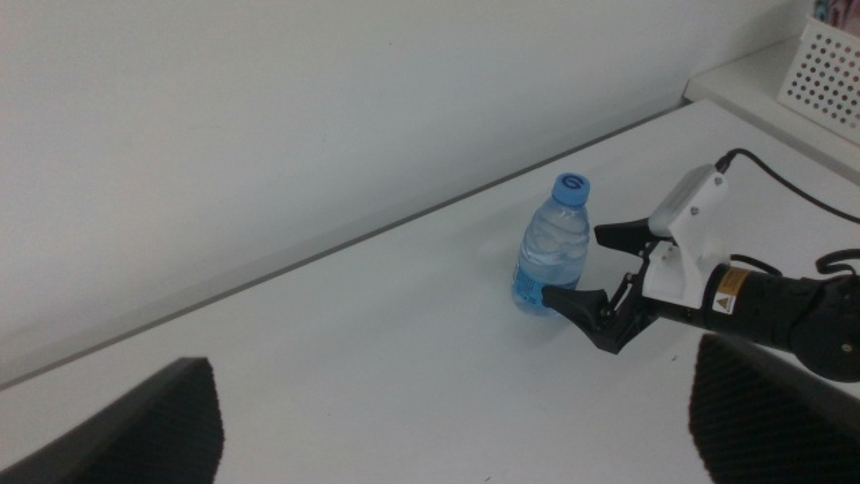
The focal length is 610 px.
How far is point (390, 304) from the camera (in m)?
0.643
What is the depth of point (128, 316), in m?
0.646
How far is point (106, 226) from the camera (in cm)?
56.4
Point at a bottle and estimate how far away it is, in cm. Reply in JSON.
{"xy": [554, 249], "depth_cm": 57.1}
